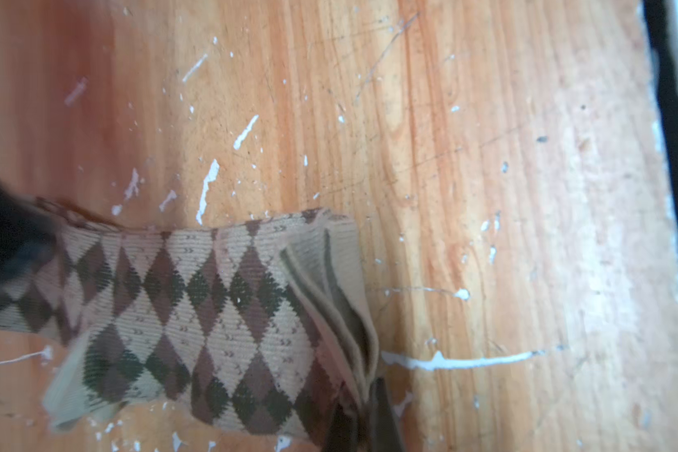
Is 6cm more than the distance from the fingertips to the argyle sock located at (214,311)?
No
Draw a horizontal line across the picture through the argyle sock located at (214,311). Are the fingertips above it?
No
